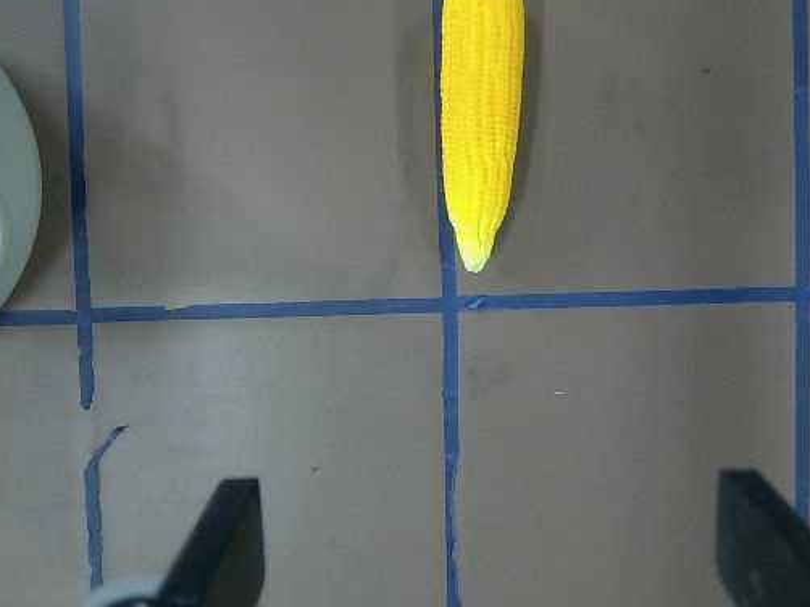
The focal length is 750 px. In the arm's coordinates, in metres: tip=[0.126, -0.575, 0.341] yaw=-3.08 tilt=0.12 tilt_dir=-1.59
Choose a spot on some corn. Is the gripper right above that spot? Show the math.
Corn: pixel (484, 21)
Going straight down, the gripper lands at: (448, 316)
Error right in the image ≈ 0.024 m
Error up in the image ≈ 0.180 m
Image right, in the arm's axes = (cos(yaw), sin(yaw)) = (cos(-3.08), sin(-3.08)) = (-0.998, -0.062)
Image up, in the arm's axes = (-sin(yaw), cos(yaw)) = (0.062, -0.998)
Move = error right · image right + error up · image up = 0.024 · (-0.998, -0.062) + 0.180 · (0.062, -0.998) = (-0.013, -0.181) m
Target = tip + move = (0.126, -0.575) + (-0.013, -0.181) = (0.113, -0.756) m
Distance to move = √((-0.013)² + (-0.181)²) = 0.181 m
Lined up (within 0.02 m)? 0.181 ≥ 0.02, so no
